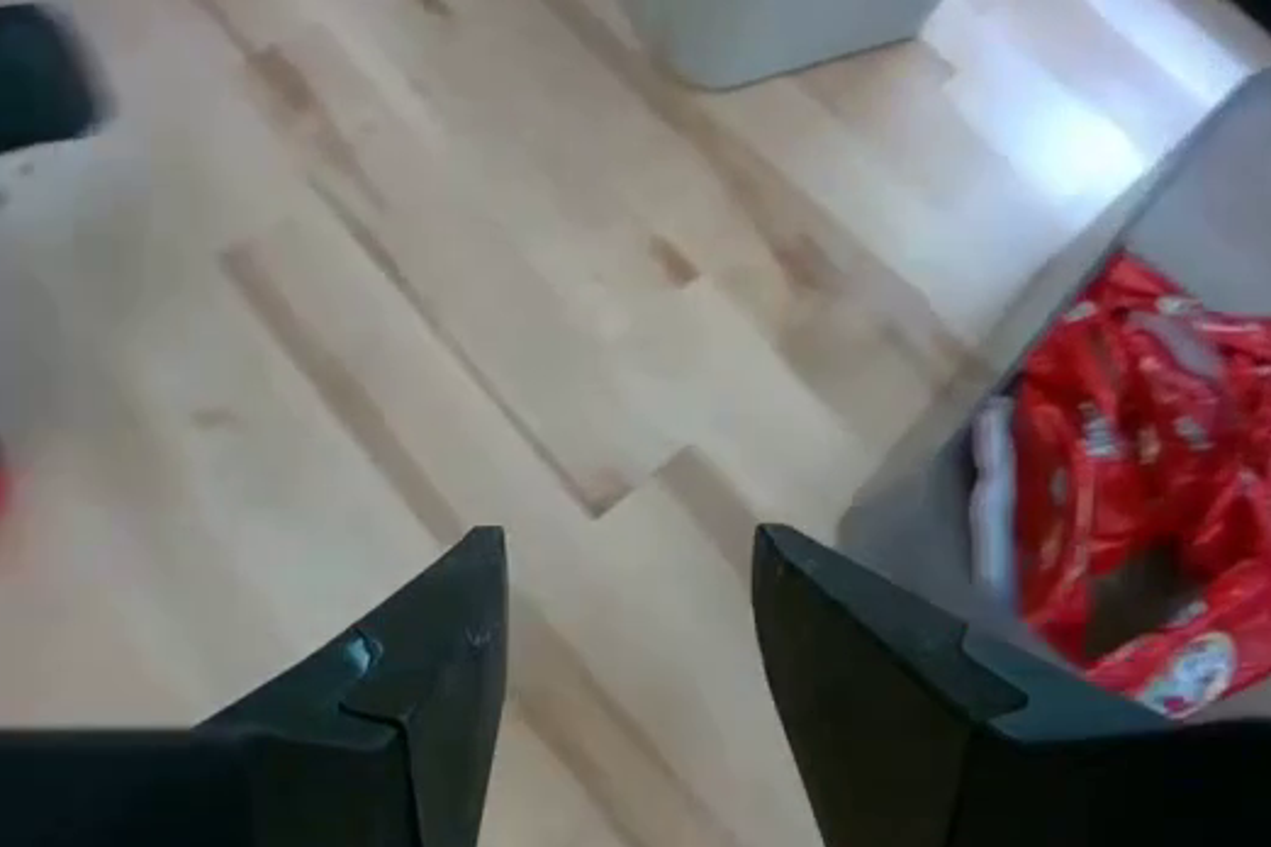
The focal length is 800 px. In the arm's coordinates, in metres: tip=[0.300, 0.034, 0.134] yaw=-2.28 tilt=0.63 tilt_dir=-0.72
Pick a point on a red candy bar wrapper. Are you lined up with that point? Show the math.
Red candy bar wrapper: pixel (1247, 629)
Spot straight below the gripper: (604, 617)
Offset right in the image ~ 0.188 m
Offset up in the image ~ -0.004 m
Image right, in the arm's axes = (cos(yaw), sin(yaw)) = (cos(-2.28), sin(-2.28)) = (-0.651, -0.759)
Image up, in the arm's axes = (-sin(yaw), cos(yaw)) = (0.759, -0.651)
Move = offset right * image right + offset up * image up = 0.188 * (-0.651, -0.759) + (-0.004) * (0.759, -0.651) = (-0.125, -0.140) m
New position = tip + move = (0.300, 0.034) + (-0.125, -0.140) = (0.175, -0.106) m
Length of the move = sqrt((-0.125)**2 + (-0.140)**2) = 0.188 m
Lined up (within 0.02 m)? 0.188 >= 0.02, so no
